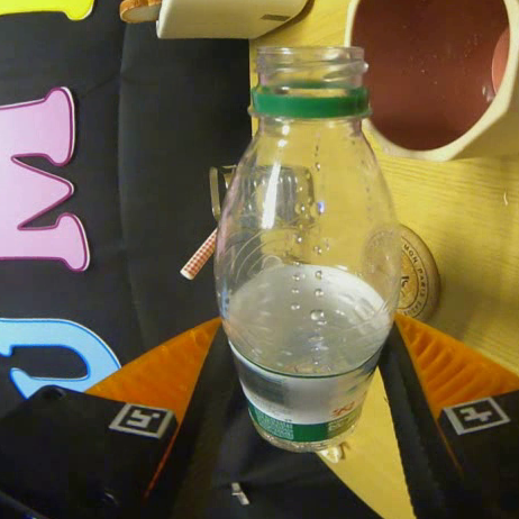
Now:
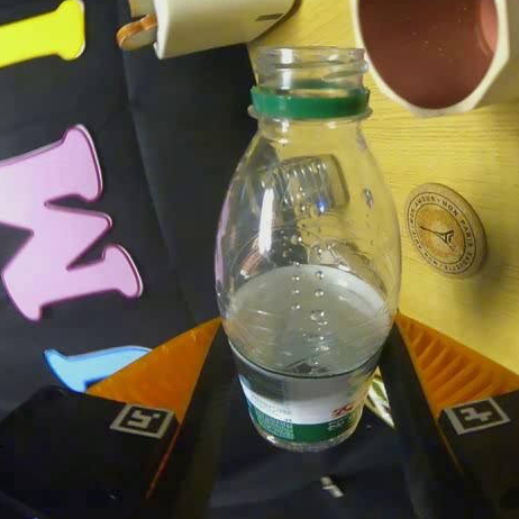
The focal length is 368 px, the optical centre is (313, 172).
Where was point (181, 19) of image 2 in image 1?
[185, 1]
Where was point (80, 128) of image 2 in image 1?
[65, 90]
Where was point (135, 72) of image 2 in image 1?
[132, 46]
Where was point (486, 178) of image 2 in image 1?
[454, 231]
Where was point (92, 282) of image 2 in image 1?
[40, 247]
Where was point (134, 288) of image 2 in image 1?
[80, 261]
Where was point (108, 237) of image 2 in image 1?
[66, 204]
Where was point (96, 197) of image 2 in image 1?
[63, 161]
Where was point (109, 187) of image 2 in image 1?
[79, 154]
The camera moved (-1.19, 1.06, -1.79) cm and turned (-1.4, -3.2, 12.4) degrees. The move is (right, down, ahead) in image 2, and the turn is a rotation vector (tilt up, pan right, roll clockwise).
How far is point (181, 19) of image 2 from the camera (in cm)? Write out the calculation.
Same point in image 1: (185, 1)
Lens distortion: too large to triangulate
Estimated depth ~ 31.9 cm
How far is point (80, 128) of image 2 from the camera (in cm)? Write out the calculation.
Same point in image 1: (65, 90)
Lens distortion: too large to triangulate
Estimated depth ~ 57.3 cm
